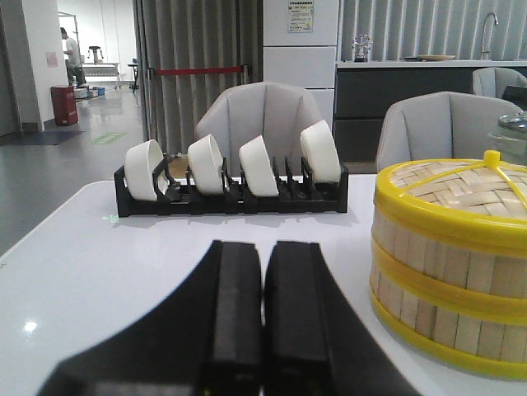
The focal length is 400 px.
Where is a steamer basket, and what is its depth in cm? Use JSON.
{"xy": [449, 274], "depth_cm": 35.1}
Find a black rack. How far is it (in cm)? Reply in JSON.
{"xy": [306, 195], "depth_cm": 74.7}
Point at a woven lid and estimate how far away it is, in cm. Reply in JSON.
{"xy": [467, 202], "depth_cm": 35.6}
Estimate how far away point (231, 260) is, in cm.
10.4
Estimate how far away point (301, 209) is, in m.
0.714
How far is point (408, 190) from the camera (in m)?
0.395
